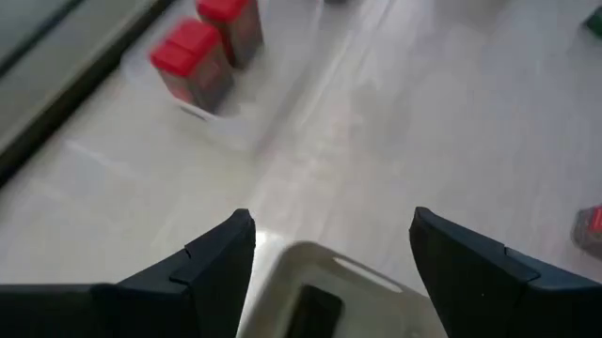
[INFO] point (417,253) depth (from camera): 9.8 cm
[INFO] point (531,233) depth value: 31.9 cm
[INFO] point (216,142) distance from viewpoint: 35.0 cm
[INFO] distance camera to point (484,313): 6.8 cm
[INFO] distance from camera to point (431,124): 36.7 cm
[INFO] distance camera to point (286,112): 36.8 cm
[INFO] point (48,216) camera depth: 31.3 cm
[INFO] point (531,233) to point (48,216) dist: 50.8 cm
